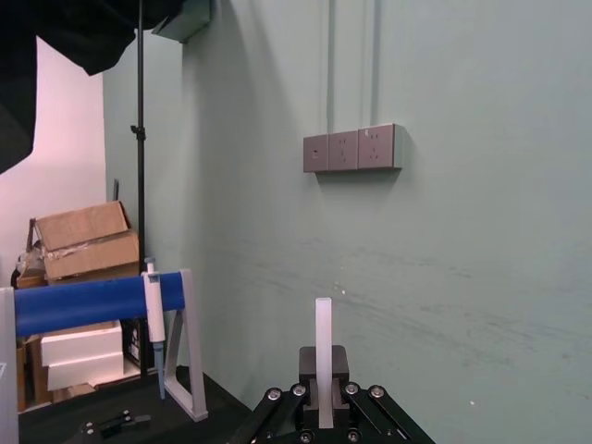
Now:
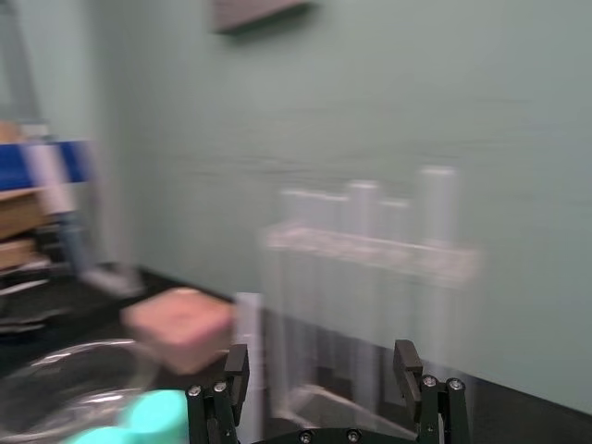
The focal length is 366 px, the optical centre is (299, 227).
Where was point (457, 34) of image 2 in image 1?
[539, 225]
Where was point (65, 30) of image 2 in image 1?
[179, 137]
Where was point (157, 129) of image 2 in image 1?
[241, 234]
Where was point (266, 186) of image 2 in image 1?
[334, 313]
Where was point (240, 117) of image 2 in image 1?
[317, 244]
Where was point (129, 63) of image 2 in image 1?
[226, 175]
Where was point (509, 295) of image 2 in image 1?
out of view
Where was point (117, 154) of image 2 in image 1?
[202, 246]
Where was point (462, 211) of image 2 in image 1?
[538, 396]
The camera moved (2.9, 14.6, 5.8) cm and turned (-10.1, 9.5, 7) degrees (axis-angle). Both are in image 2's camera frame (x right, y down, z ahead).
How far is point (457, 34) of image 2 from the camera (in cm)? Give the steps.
In image 1: (539, 225)
Lens distortion: small
With the camera's turn undone = (539, 225) rotated by (10.1, -9.5, -7) degrees = (459, 139)
Parallax in y = 139 - 34 = 105 px
Pixels from centre = 139 - 227 = -88 px
Depth = (focal length * move down - pixels from centre * move ahead) / parallax = (366 * 14.6 - (-88) * 5.8) / 105 = (5343.6 - (-510.4)) / 105 = 5854 / 105 = 55.8 cm
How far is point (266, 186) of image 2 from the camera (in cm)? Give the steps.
In image 1: (334, 313)
Lens distortion: small
With the camera's turn undone = (334, 313) rotated by (10.1, -9.5, -7) degrees = (279, 246)
Parallax in y = 246 - 186 = 60 px
Pixels from centre = 246 - 227 = 19 px
Depth = (focal length * move down - pixels from centre * move ahead) / parallax = (366 * 14.6 - 19 * 5.8) / 60 = (5343.6 - 110.2) / 60 = 5233.4 / 60 = 87.2 cm
